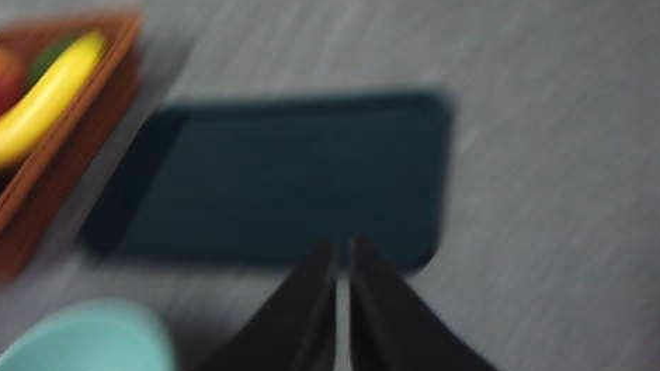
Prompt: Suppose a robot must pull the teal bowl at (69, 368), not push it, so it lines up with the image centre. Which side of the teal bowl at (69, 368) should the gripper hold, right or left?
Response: right

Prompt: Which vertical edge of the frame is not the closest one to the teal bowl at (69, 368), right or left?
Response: right

